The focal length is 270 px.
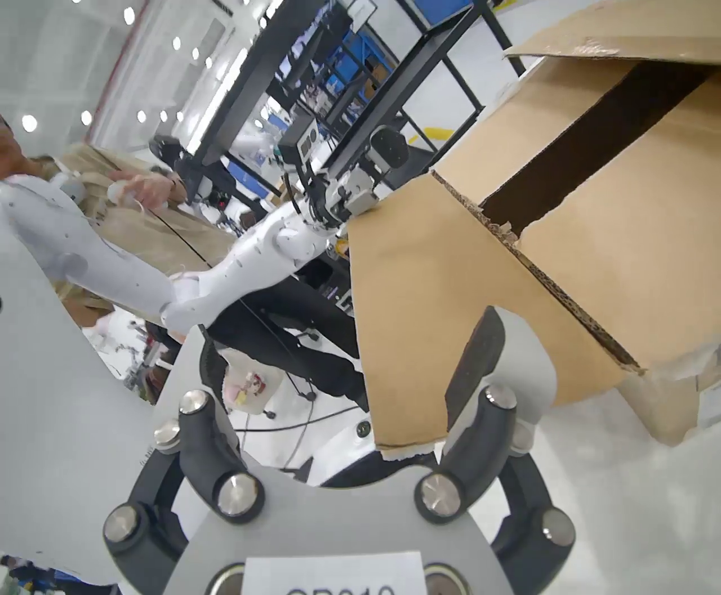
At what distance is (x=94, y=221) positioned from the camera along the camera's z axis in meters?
0.697

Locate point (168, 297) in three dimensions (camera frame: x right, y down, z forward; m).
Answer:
(-0.366, 0.002, 0.550)

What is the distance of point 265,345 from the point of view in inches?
34.18

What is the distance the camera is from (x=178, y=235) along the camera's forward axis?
80.9 cm

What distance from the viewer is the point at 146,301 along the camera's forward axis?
0.529 meters

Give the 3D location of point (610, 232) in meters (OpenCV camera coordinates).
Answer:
(0.151, -0.037, 0.145)

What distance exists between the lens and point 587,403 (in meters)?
0.235

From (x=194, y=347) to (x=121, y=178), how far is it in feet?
3.162

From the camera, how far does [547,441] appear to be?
0.245 meters

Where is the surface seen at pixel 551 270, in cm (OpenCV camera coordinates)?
(12.3, -1.6, 16.0)

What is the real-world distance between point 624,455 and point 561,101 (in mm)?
308

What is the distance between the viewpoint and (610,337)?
12.3 cm

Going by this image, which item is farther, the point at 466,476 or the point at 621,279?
the point at 621,279

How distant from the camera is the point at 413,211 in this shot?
302 millimetres

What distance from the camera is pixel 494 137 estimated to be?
0.892 feet

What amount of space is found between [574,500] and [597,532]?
0.026 metres

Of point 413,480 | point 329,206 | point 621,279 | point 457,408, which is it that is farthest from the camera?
point 329,206

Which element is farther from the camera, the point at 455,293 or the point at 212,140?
the point at 212,140

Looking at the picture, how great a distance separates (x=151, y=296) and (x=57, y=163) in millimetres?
562

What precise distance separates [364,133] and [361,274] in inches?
25.92

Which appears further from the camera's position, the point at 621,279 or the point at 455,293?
the point at 455,293

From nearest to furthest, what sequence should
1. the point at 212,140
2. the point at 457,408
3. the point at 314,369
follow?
the point at 457,408, the point at 212,140, the point at 314,369

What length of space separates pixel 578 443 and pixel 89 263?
2.334 ft
